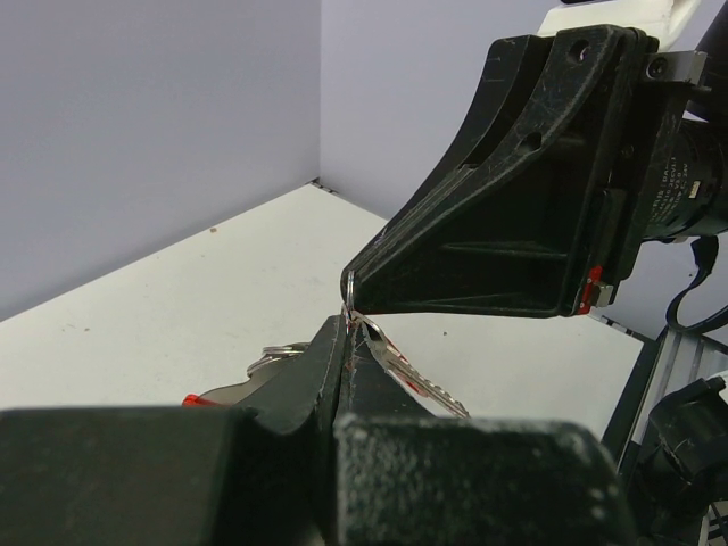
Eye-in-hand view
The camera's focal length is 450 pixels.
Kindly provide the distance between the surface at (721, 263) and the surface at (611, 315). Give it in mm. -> 176 millimeters
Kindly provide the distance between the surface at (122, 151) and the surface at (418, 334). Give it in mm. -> 513 millimeters
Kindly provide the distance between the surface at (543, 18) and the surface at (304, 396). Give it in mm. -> 707 millimeters
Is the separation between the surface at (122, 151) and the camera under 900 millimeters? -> Yep
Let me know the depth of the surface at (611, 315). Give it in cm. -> 74.7 centimeters
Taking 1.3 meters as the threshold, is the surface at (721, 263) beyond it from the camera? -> Nope
